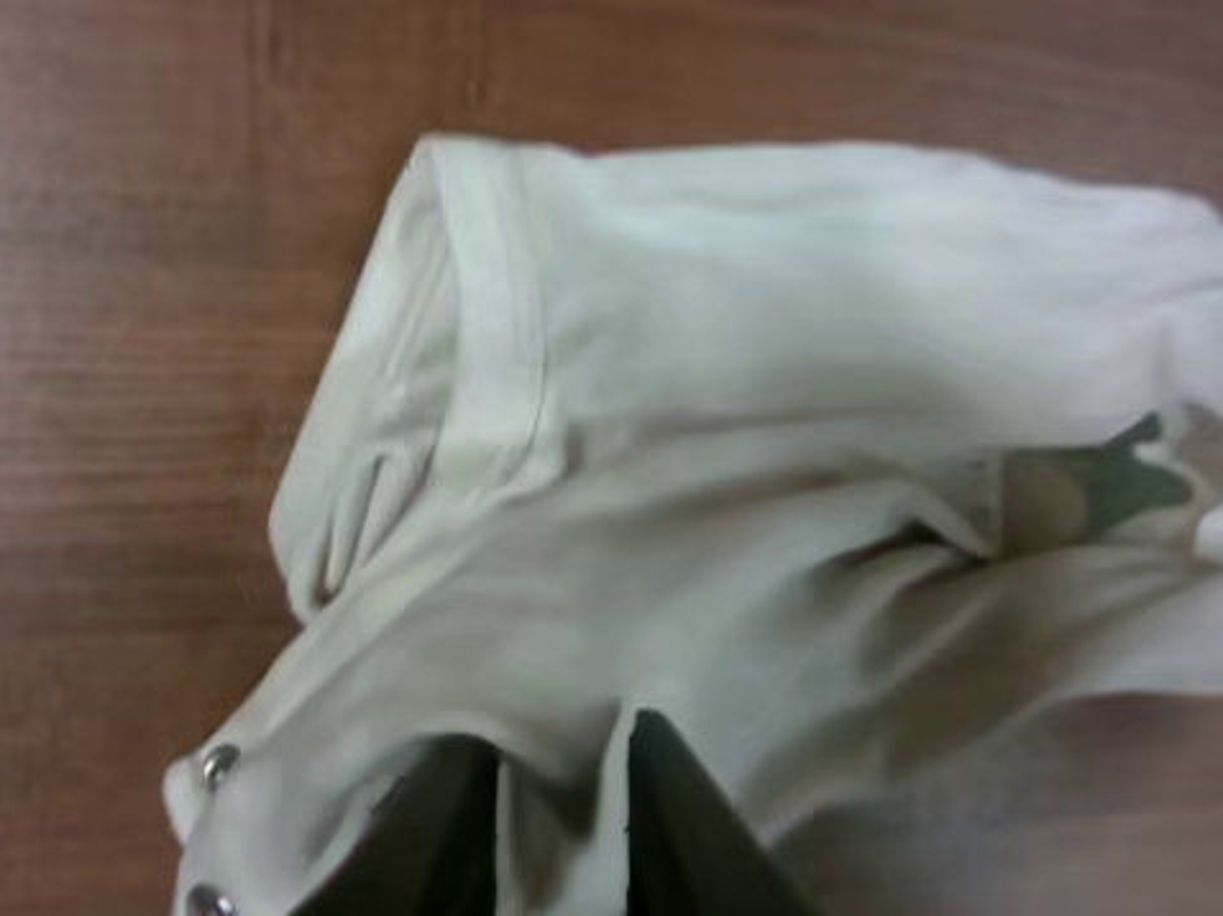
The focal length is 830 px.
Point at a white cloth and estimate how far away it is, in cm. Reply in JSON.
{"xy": [702, 362], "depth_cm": 17.1}
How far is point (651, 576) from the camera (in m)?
0.171
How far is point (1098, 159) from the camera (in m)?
0.194
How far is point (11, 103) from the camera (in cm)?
13.3
